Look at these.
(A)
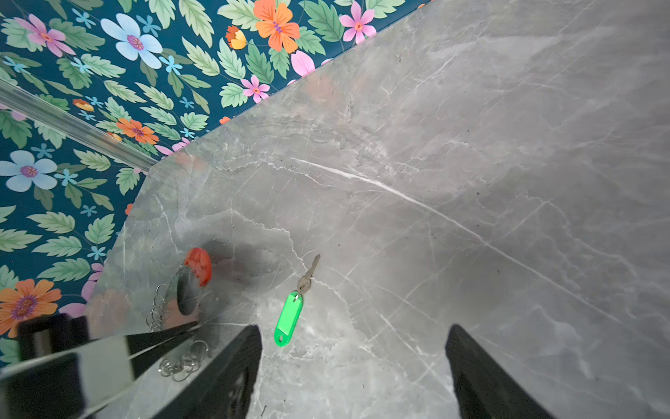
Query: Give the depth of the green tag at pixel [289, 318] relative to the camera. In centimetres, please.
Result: 23.4 centimeters
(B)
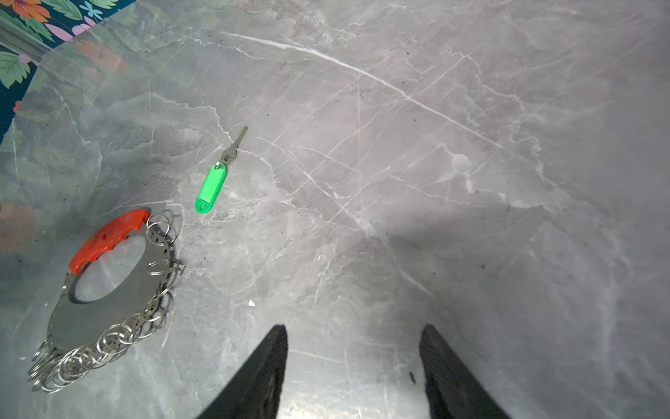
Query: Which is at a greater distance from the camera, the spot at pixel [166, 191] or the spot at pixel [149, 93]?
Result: the spot at pixel [149, 93]
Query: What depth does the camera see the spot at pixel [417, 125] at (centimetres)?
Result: 17.1 centimeters
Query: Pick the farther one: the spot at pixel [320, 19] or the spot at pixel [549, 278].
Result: the spot at pixel [320, 19]
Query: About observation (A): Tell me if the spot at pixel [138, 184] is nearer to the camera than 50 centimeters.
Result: nope
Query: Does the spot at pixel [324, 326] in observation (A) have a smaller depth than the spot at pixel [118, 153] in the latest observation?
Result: yep
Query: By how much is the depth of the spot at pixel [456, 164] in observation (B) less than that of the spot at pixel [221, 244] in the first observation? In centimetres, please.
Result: 19.2 centimeters
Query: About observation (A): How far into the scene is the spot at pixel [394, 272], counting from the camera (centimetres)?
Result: 20.3 centimeters
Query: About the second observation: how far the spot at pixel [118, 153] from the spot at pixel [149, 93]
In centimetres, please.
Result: 8.5 centimeters
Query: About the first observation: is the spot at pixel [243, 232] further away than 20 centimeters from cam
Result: yep
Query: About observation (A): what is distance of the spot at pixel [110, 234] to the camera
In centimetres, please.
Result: 62.2 centimeters
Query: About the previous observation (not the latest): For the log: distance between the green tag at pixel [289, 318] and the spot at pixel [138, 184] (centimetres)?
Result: 75.4 centimeters
